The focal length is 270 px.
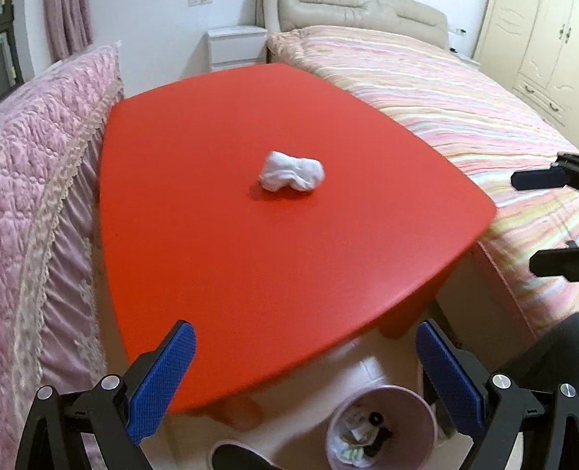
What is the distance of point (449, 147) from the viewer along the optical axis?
0.55 m

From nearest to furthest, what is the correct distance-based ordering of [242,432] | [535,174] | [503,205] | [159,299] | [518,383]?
1. [535,174]
2. [159,299]
3. [518,383]
4. [503,205]
5. [242,432]

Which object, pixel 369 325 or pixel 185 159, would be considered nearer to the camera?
pixel 369 325

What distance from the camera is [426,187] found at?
0.35 meters

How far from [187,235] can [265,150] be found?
0.580ft

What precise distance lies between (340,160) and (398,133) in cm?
16.5

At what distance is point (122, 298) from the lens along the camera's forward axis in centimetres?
22.7

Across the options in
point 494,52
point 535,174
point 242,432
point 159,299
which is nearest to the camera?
point 535,174

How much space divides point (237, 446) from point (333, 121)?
2.293ft

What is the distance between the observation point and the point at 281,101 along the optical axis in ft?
1.66

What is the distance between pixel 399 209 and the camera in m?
0.32

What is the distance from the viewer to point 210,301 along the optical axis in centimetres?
23.1

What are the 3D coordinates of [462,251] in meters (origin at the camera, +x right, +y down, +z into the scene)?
(0.205, 0.017, 0.279)

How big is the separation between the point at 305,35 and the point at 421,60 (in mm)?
718

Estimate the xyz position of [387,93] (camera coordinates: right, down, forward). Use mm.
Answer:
(307, -458, 751)

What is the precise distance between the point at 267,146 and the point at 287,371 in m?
0.31

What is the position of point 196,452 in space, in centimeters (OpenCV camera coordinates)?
(-22.8, 49.9, 45.7)

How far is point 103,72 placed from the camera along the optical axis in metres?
0.43

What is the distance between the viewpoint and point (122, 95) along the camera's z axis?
2.027 feet

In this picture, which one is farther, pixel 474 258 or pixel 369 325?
pixel 474 258

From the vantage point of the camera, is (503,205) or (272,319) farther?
(503,205)

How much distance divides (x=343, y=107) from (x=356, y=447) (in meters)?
0.74

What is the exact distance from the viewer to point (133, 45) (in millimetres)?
1325
